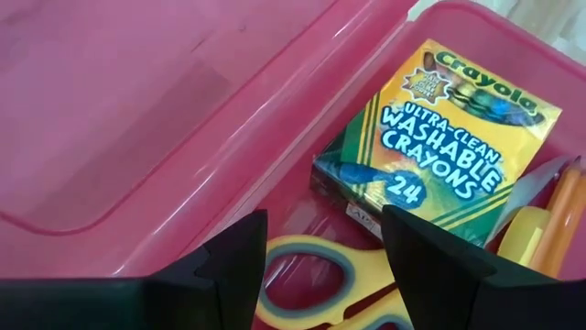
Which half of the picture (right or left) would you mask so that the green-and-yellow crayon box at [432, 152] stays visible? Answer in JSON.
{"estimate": "left"}

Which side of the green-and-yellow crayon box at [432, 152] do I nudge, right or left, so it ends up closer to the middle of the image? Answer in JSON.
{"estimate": "right"}

